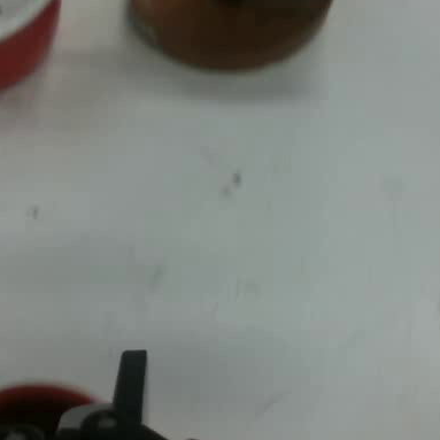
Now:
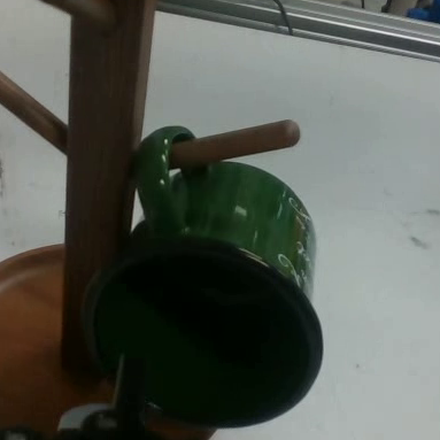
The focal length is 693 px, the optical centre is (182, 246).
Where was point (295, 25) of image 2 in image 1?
out of view
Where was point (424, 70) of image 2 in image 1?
out of view
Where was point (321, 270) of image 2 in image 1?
out of view
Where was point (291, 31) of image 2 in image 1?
out of view
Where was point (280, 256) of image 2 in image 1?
out of view
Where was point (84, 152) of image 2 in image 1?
out of view
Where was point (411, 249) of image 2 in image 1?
out of view
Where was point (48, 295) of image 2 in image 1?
out of view
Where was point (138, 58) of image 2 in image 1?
out of view
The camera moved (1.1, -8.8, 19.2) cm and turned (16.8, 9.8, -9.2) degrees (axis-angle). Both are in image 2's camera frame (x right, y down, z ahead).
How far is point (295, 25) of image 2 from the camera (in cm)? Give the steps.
In image 1: out of view, so can't triangulate
Estimated depth ≈ 82.9 cm
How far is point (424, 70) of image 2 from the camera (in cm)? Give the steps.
In image 1: out of view, so can't triangulate
Estimated depth ≈ 66.2 cm
